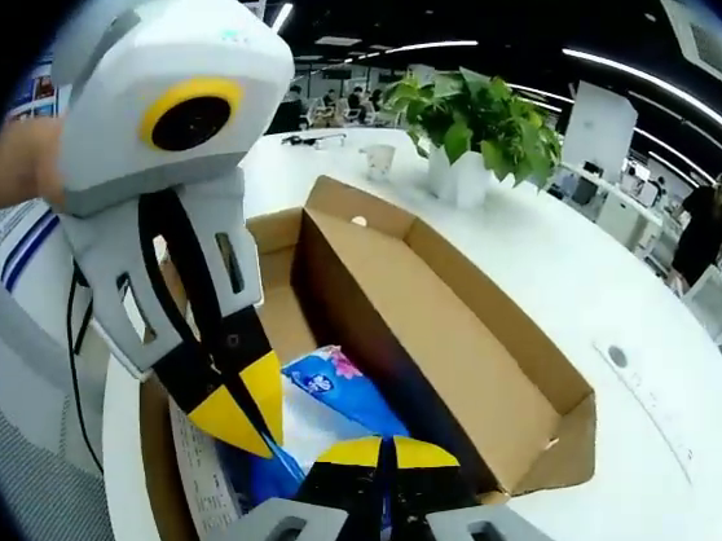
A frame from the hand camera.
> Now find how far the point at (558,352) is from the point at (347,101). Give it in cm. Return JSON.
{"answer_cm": 643.4}
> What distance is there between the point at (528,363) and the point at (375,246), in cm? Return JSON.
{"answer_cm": 18.9}
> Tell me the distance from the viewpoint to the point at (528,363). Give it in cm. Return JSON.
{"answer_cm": 20.9}
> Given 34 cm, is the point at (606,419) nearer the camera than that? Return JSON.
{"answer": true}
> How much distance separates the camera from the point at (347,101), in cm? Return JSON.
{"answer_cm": 529.6}
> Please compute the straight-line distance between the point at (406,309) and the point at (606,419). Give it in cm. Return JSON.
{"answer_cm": 25.5}
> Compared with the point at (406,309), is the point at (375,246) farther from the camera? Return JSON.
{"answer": true}
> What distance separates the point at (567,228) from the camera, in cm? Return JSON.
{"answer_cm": 56.4}
